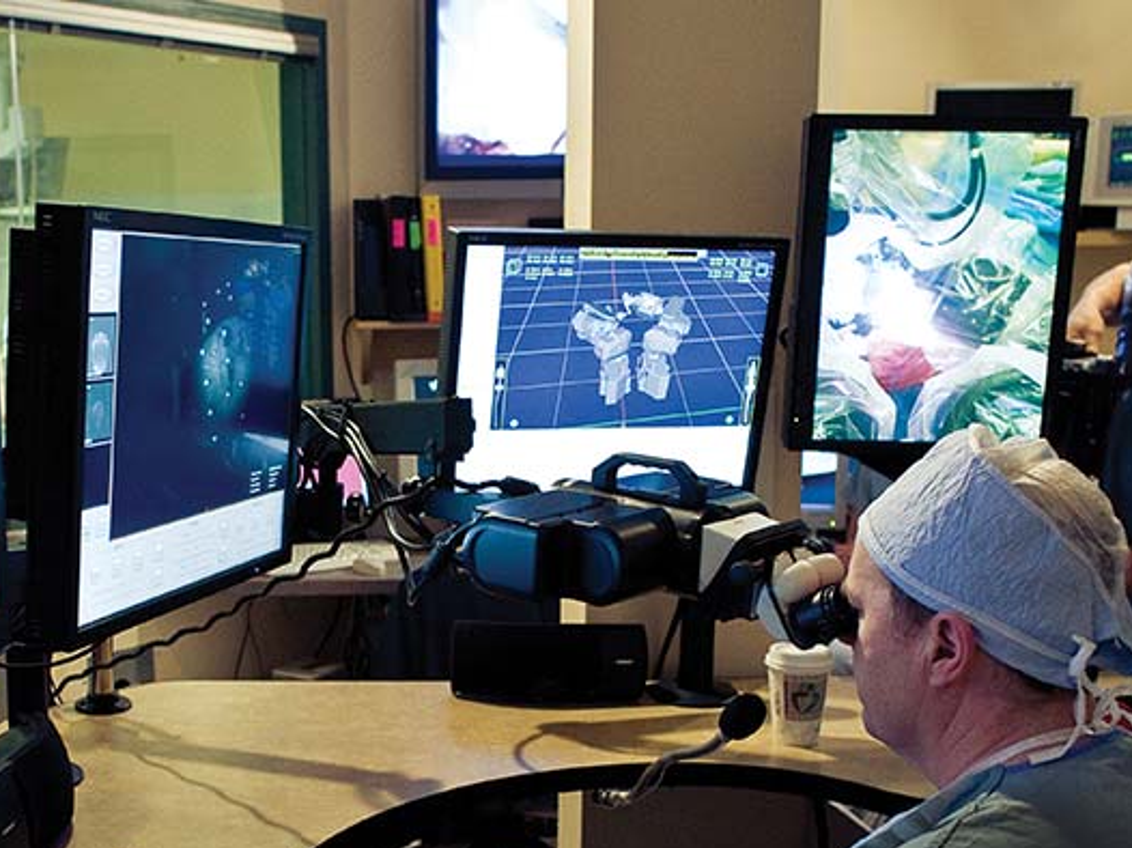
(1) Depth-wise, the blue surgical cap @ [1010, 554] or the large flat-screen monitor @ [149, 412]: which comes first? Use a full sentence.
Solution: Weighing the blue surgical cap @ [1010, 554] against the large flat-screen monitor @ [149, 412] for camera distance, the nearer is the blue surgical cap.
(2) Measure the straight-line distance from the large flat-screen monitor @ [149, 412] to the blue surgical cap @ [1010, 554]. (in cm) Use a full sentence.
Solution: As the crow flies, the large flat-screen monitor @ [149, 412] to the blue surgical cap @ [1010, 554] is 75 centimetres.
